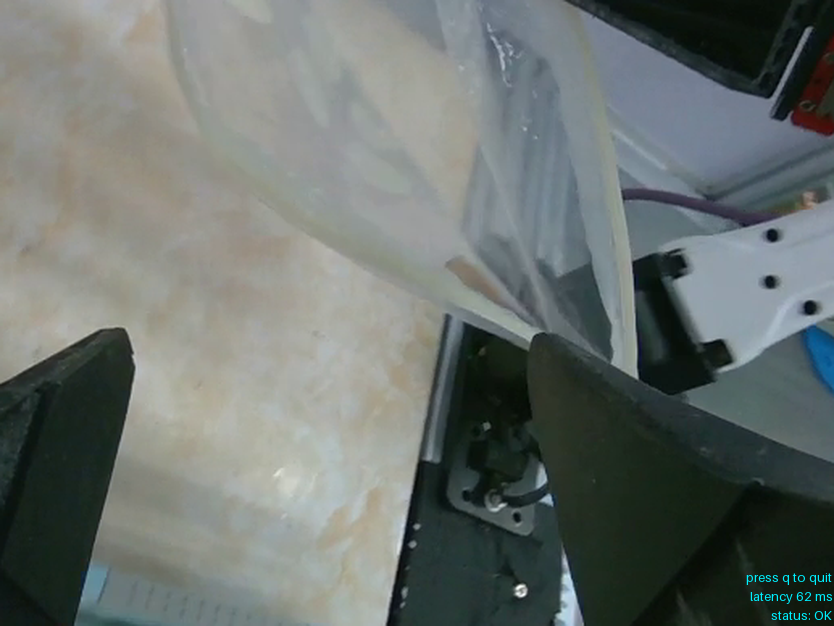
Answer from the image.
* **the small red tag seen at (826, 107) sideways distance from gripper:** right: 8.6 cm
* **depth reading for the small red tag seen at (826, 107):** 11.8 cm
